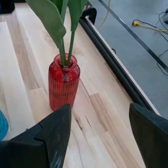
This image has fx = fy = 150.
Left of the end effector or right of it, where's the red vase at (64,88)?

left

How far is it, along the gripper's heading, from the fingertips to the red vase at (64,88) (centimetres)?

13.4 cm

